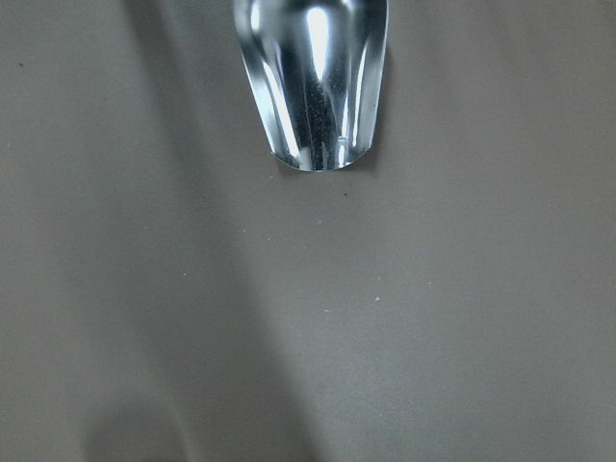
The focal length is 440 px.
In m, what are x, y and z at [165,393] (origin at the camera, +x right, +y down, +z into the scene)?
(-0.108, 0.123, 0.333)

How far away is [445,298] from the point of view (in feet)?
1.068

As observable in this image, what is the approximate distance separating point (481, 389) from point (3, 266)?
0.367 meters

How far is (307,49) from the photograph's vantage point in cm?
28.7

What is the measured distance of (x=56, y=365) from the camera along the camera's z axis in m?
0.334

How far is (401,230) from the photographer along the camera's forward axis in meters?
0.323

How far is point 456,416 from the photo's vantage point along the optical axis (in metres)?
0.330

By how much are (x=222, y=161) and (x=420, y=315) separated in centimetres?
18.3

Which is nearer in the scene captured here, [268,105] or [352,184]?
[268,105]

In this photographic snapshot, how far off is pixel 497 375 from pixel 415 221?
0.424 ft

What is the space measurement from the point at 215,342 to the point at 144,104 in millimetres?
181

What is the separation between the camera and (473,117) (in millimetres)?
317

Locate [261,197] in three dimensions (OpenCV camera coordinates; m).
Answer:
(-0.035, -0.023, 0.324)

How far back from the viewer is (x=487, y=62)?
1.033ft

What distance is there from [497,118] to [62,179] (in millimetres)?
318

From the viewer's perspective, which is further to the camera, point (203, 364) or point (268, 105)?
point (203, 364)

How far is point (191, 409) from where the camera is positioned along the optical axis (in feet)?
1.094

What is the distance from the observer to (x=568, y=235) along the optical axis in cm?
32.1

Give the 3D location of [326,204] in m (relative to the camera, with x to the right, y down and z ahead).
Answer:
(0.013, -0.018, 0.323)

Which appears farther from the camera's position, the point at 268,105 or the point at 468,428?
the point at 468,428

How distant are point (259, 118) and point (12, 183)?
189 mm
